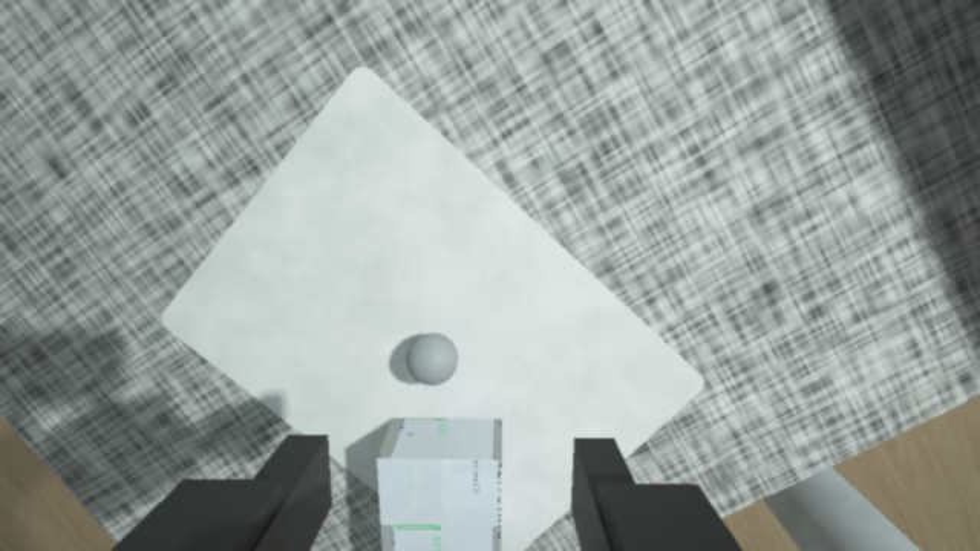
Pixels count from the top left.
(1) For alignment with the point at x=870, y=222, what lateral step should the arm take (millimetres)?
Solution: 314 millimetres right.
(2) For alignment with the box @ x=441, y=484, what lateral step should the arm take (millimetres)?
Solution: 28 millimetres left.
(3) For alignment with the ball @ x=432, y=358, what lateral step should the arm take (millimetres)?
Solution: 35 millimetres left.
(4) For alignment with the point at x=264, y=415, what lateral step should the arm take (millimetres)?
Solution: 195 millimetres left.
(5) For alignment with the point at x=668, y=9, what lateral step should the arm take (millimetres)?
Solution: 141 millimetres right.
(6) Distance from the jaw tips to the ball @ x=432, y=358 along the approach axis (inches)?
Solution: 9.7 inches.
